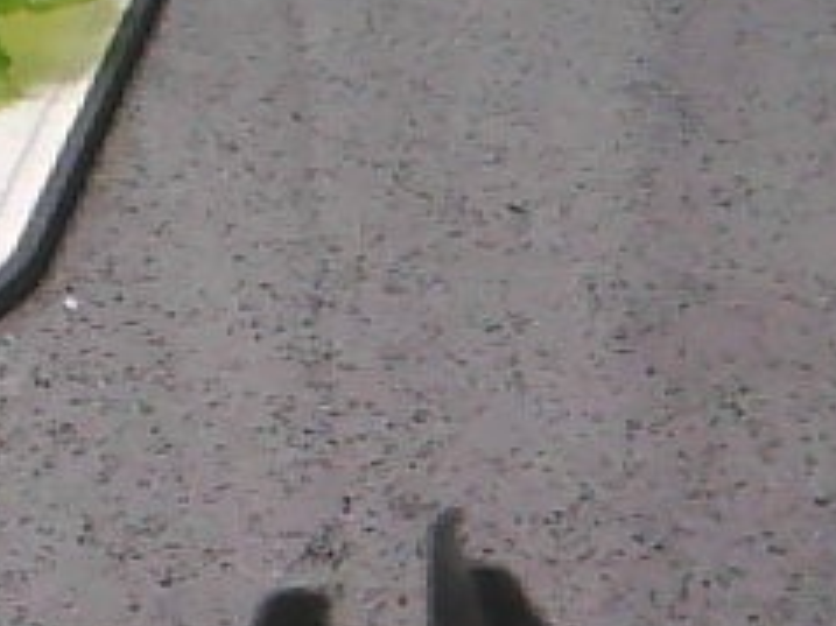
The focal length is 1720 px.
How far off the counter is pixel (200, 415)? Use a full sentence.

Relative to the counter, the height of pixel (200, 415) is 0 millimeters.

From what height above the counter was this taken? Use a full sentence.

The lens's height over the counter is 248 millimeters.

